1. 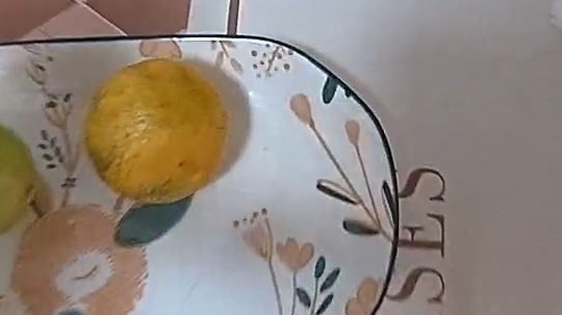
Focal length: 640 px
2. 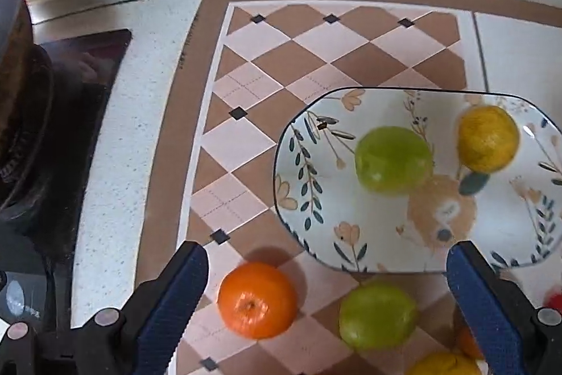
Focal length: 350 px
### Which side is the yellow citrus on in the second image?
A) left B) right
B

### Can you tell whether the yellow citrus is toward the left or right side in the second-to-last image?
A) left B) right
A

